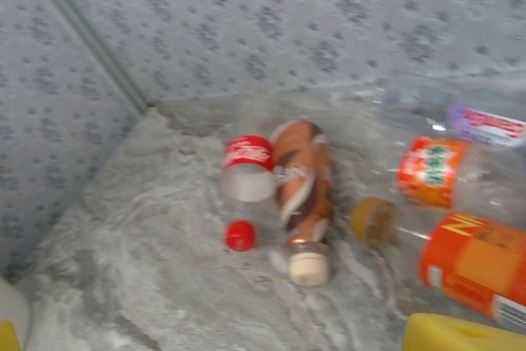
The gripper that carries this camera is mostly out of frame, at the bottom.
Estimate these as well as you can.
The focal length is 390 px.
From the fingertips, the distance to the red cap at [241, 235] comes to 28 centimetres.
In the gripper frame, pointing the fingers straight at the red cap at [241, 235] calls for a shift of 3 centimetres right and 13 centimetres down.
